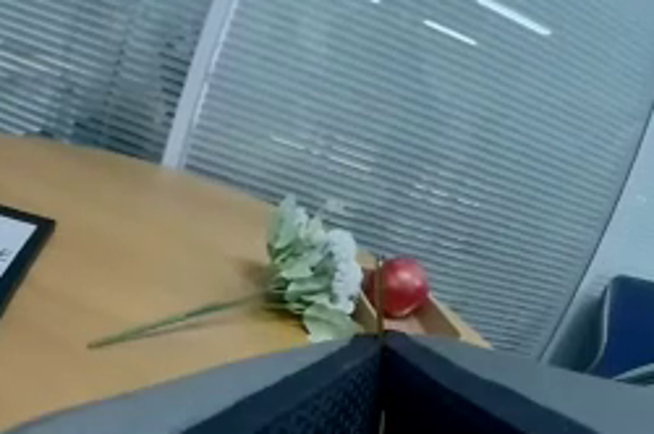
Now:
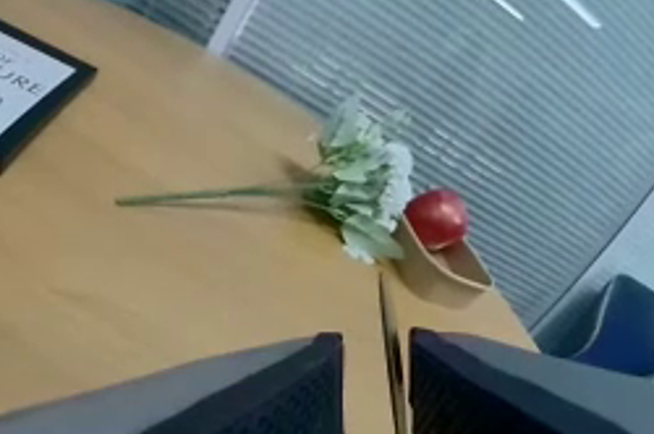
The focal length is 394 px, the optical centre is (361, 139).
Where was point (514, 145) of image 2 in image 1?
[487, 172]
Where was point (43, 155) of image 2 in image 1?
[20, 316]
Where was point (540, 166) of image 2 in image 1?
[518, 185]
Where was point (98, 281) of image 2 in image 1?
hidden
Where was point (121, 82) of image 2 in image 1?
[80, 226]
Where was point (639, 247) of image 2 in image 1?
[633, 232]
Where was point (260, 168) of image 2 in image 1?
[220, 279]
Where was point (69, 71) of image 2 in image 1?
[31, 229]
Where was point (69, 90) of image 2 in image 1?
[33, 248]
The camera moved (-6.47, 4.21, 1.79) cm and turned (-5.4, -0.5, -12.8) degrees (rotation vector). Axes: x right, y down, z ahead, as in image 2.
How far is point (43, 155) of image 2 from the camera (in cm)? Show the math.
In image 1: (20, 316)
Lens distortion: too large to triangulate
Depth: about 24.2 cm
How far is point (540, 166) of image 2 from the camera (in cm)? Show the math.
In image 1: (518, 185)
Lens distortion: too large to triangulate
Depth: about 86.6 cm
